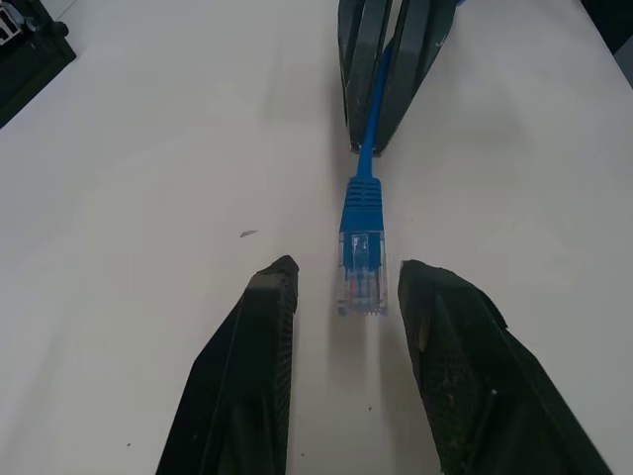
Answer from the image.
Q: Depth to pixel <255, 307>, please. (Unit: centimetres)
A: 8.6 centimetres.
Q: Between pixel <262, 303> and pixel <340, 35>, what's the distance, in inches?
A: 3.2 inches.
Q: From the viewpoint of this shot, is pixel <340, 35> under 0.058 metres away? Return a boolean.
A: False
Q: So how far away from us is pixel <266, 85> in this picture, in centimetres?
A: 21.7 centimetres.
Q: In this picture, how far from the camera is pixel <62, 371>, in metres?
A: 0.139 metres.
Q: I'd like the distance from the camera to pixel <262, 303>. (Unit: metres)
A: 0.088 metres.
